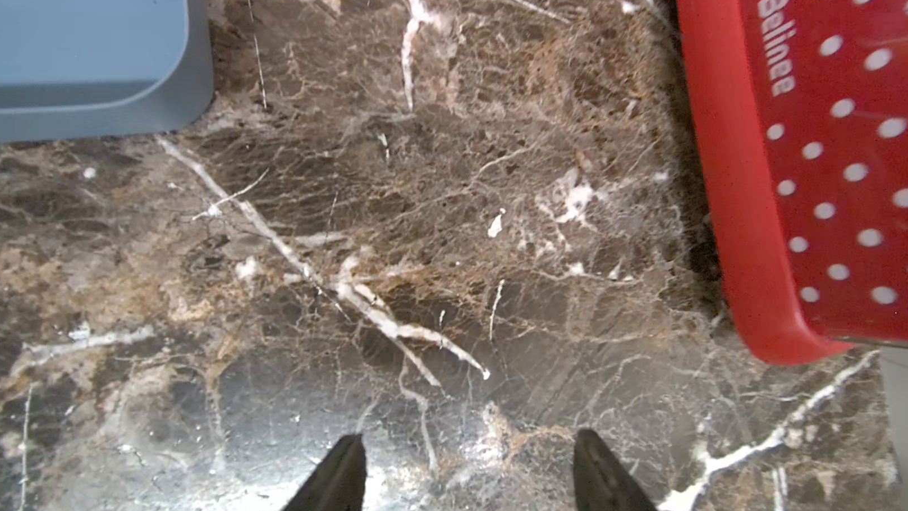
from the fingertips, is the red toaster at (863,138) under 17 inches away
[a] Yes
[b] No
a
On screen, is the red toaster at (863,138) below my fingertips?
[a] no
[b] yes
a
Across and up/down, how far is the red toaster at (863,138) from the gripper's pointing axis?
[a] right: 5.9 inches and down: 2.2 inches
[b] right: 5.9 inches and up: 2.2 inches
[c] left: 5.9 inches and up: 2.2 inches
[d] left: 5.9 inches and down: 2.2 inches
b
